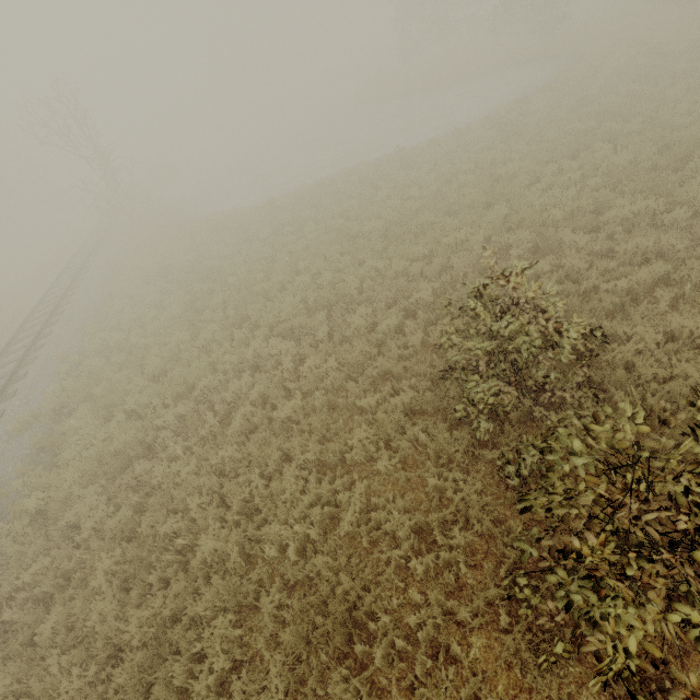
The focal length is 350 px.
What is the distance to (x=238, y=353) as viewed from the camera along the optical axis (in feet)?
30.7

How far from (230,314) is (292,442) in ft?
20.6

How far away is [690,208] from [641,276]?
2.97 meters

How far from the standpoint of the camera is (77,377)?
37.6 feet

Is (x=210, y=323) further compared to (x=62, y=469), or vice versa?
(x=210, y=323)

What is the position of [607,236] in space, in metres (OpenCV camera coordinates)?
(5.99, -2.63, 8.13)

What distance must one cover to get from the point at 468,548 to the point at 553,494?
2460mm

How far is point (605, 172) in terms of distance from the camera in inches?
388

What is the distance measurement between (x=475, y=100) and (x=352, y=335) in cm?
2183

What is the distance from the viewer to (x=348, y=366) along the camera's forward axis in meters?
7.72

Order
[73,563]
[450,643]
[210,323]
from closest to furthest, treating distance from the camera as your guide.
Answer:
[450,643]
[73,563]
[210,323]

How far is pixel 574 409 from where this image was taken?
374 centimetres

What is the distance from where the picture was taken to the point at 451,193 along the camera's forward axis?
12.9m

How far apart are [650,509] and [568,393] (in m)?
2.94

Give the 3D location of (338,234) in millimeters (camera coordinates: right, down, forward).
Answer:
(-417, -4191, 12711)

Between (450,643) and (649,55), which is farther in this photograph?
(649,55)

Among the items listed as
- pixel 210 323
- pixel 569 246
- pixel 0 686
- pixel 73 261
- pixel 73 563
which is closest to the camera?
pixel 0 686

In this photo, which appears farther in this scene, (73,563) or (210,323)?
(210,323)

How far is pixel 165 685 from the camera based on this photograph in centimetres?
458

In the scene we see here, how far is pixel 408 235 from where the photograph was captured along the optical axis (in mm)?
11273

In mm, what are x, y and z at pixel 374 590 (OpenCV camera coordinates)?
(331, 3229, 4707)
